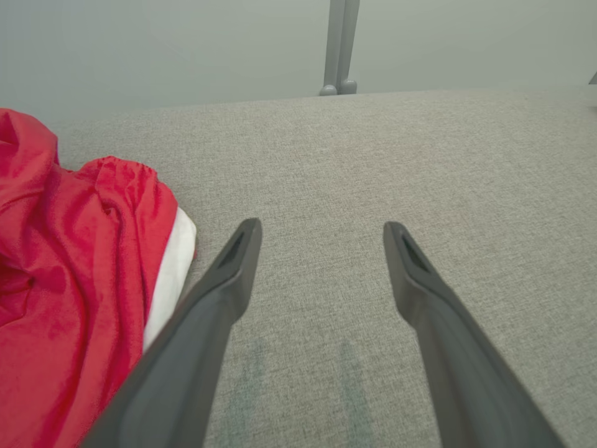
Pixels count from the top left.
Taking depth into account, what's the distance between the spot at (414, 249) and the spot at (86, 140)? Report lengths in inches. 12.2 inches
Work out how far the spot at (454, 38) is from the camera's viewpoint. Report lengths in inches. 25.4 inches
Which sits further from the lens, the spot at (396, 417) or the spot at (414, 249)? The spot at (396, 417)
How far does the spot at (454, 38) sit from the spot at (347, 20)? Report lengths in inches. 10.8 inches
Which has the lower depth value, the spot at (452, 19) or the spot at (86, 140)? The spot at (86, 140)
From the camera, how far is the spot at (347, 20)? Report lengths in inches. 21.9 inches
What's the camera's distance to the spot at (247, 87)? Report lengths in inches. 23.4 inches
